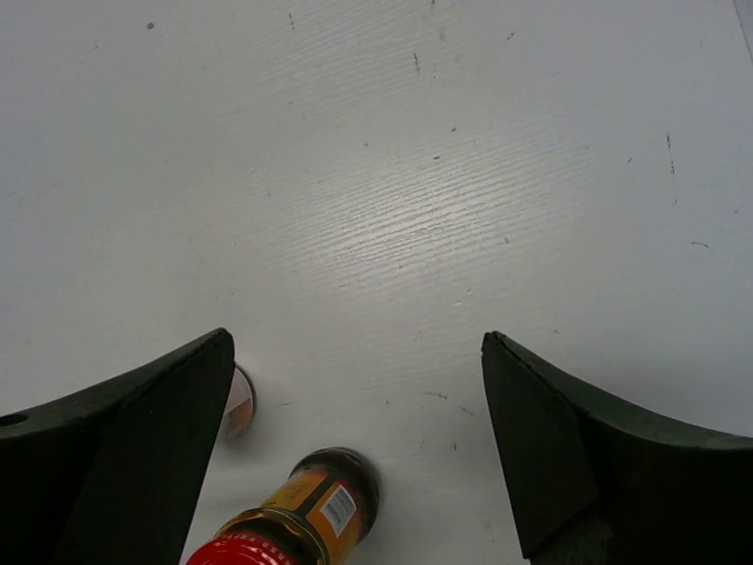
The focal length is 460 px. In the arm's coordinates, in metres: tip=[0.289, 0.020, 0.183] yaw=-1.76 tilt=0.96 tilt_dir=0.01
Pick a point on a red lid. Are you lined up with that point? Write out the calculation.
Red lid: pixel (237, 547)
Where the gripper would land, going straight down: (437, 323)
Offset right in the picture ≈ -0.069 m
Offset up in the picture ≈ -0.097 m
Picture right, in the arm's axes = (cos(yaw), sin(yaw)) = (cos(-1.76), sin(-1.76)) = (-0.188, -0.982)
Picture up, in the arm's axes = (-sin(yaw), cos(yaw)) = (0.982, -0.188)
Move = offset right × picture right + offset up × picture up = -0.069 × (-0.188, -0.982) + (-0.097) × (0.982, -0.188) = (-0.082, 0.086) m
Target = tip + move = (0.289, 0.020) + (-0.082, 0.086) = (0.207, 0.106) m
Length of the move = √((-0.082)² + 0.086²) = 0.119 m
Lined up (within 0.02 m)? 0.119 ≥ 0.02, so no
